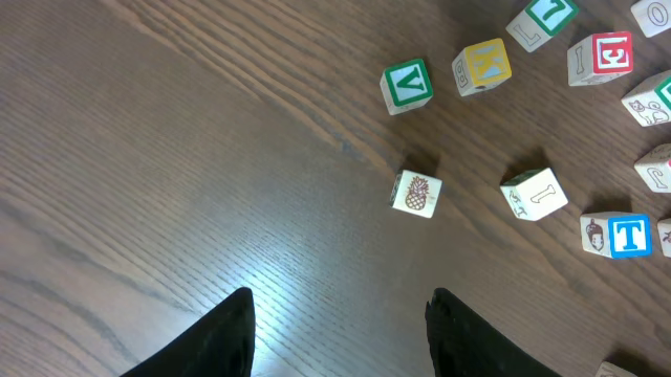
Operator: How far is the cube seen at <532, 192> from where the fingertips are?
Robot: 21.4cm.
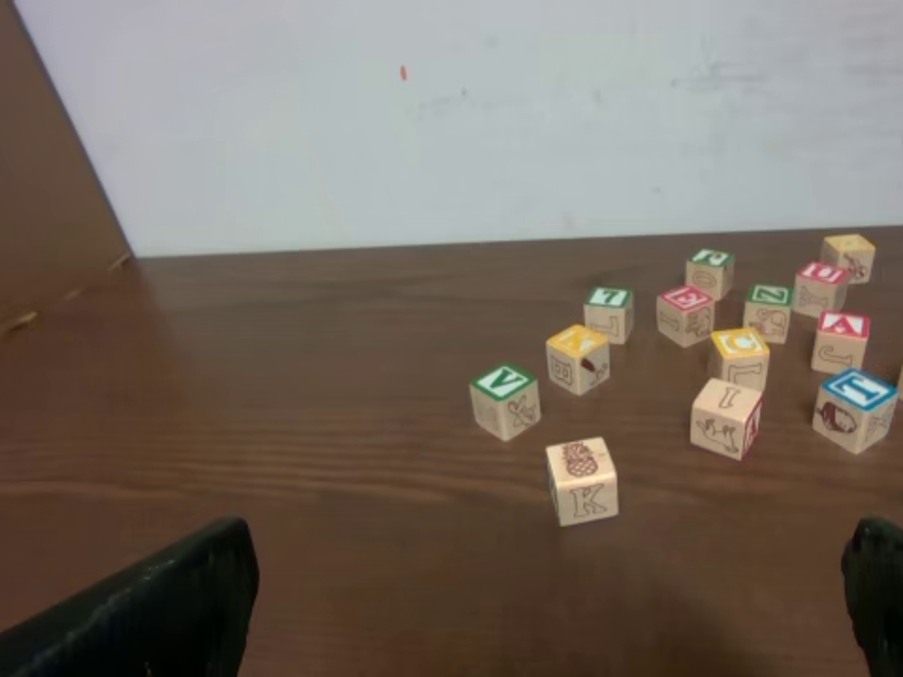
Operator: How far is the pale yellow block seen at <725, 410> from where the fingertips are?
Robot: 24.9cm.
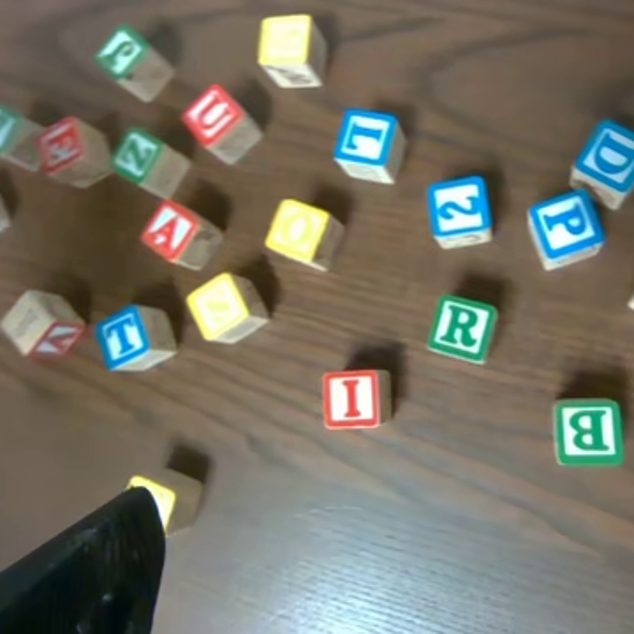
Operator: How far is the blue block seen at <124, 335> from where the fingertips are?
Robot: 29.2cm.
